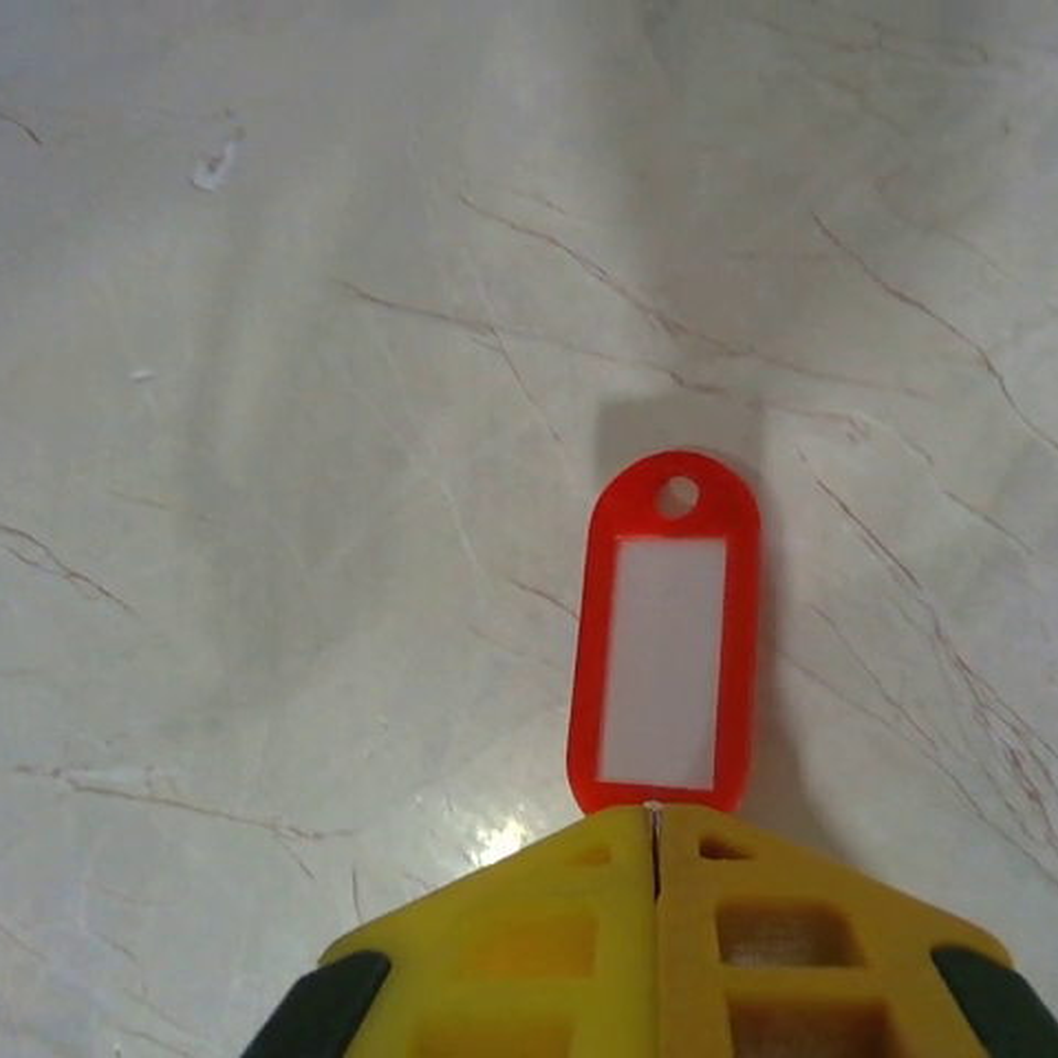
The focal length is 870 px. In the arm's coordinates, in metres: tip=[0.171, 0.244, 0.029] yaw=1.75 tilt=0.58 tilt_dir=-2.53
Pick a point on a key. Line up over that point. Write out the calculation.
Key: pixel (664, 640)
Spot straight below the gripper: (696, 811)
Error right in the image ≈ -0.003 m
Error up in the image ≈ 0.023 m
Image right, in the arm's axes = (cos(yaw), sin(yaw)) = (cos(1.75), sin(1.75)) = (-0.178, 0.984)
Image up, in the arm's axes = (-sin(yaw), cos(yaw)) = (-0.984, -0.178)
Move = error right * image right + error up * image up = -0.003 * (-0.178, 0.984) + 0.023 * (-0.984, -0.178) = (-0.022, -0.007) m
New position = tip + move = (0.171, 0.244) + (-0.022, -0.007) = (0.149, 0.237) m
Length of the move = sqrt((-0.022)^2 + (-0.007)^2) = 0.023 m
Lined up before moving (within 0.02 m)? 0.023 >= 0.02, so no
